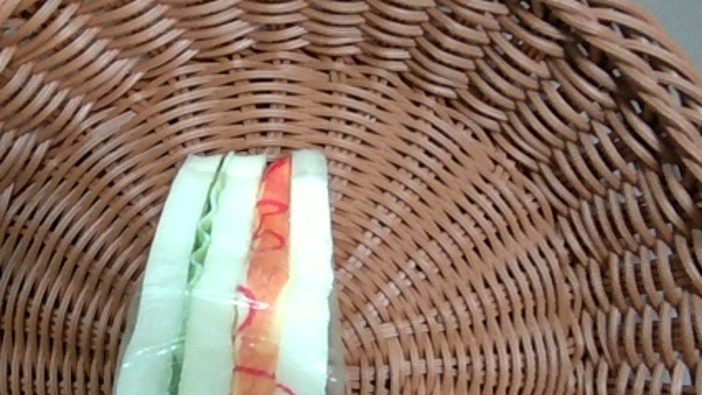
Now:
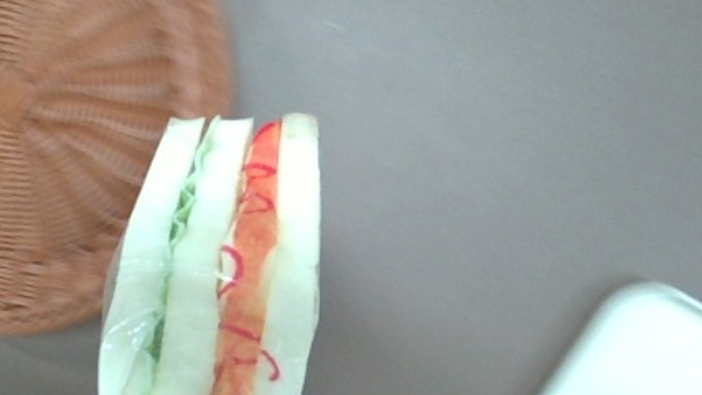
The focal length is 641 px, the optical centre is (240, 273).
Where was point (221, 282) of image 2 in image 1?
moved
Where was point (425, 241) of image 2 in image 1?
out of view
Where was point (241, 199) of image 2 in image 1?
moved
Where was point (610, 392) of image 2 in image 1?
out of view
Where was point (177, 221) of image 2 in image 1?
moved
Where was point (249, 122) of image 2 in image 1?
moved
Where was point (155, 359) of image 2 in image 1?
moved
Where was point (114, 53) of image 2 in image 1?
[492, 361]
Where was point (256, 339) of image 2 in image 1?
moved
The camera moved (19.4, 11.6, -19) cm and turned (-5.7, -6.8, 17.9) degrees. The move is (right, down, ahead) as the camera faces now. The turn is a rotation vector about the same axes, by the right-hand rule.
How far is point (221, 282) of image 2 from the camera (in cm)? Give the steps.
Match in image 1: it moved, so can't triangulate
Estimated depth ≈ 15.5 cm
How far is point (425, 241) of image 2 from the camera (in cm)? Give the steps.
Match in image 1: out of view, so can't triangulate
Estimated depth ≈ 42.1 cm
